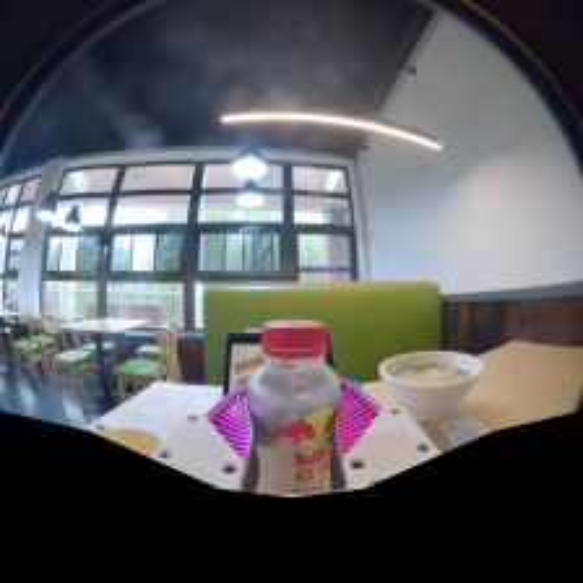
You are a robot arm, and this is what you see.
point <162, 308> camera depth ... 270 centimetres
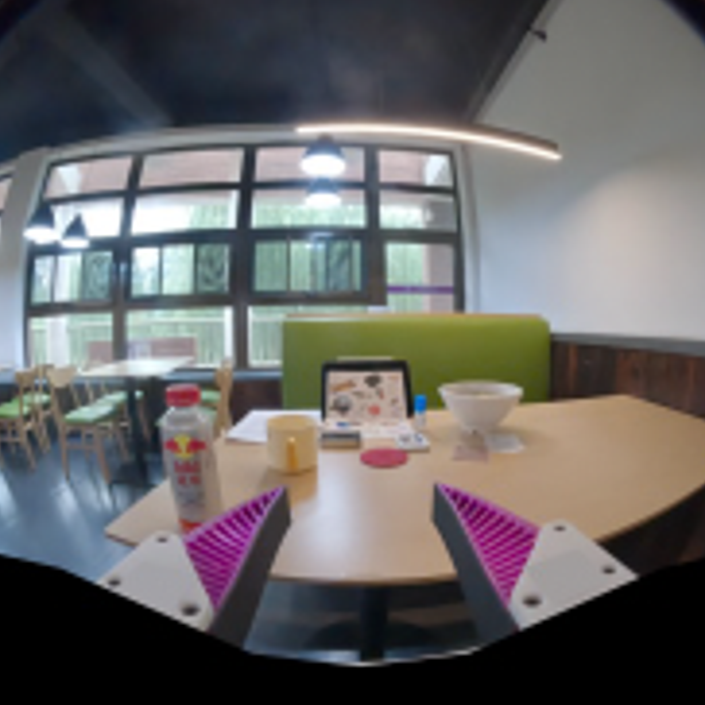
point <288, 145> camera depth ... 316 centimetres
